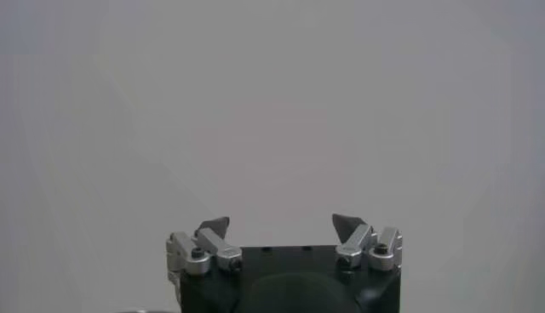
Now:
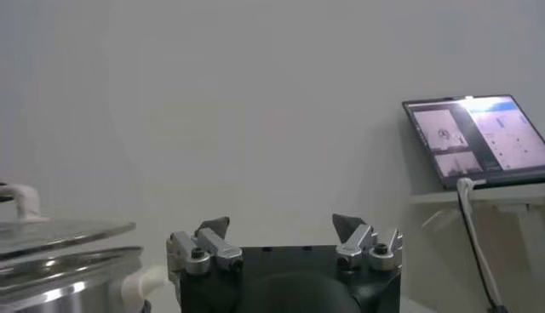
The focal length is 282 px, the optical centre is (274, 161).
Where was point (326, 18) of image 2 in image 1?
[480, 21]
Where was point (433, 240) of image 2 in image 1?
out of view
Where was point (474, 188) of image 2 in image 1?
out of view
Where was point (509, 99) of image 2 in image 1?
out of view
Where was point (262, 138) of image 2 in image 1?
[378, 189]
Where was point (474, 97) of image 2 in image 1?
out of view
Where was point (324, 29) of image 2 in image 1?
[475, 38]
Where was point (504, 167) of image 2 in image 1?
out of view
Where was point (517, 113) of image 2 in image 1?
out of view
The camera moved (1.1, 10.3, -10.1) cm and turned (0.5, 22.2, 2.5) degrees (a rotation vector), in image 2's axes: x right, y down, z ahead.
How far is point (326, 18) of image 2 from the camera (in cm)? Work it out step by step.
Same point in image 1: (480, 21)
Lens distortion: small
With the camera's turn undone = (480, 21) rotated by (-0.5, -22.2, -2.5) degrees = (339, 42)
Disparity in y = 42 − 18 = 24 px
Pixels from centre = 42 − 161 = -119 px
Depth = (focal length × move down − pixels from centre × move ahead) ÷ disparity = (282 × 10.3 − (-119) × (-10.1)) ÷ 24 = (2904.6 − 1201.9) ÷ 24 = 1702.7 ÷ 24 = 70.9 cm
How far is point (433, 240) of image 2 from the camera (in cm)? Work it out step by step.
Same point in image 1: out of view, so can't triangulate
Estimated depth ≈ 65.7 cm
